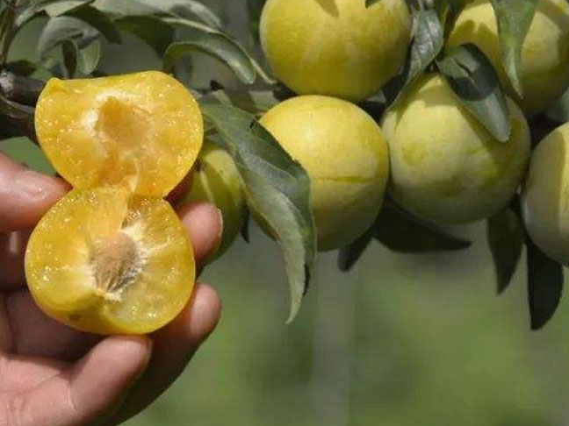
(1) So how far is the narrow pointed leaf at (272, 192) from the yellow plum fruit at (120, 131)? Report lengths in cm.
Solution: 5.1 cm.
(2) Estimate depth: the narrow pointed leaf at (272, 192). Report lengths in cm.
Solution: 53.0 cm.
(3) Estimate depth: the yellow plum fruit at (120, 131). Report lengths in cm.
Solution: 55.0 cm.
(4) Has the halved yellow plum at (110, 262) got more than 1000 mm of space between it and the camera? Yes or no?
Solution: No.
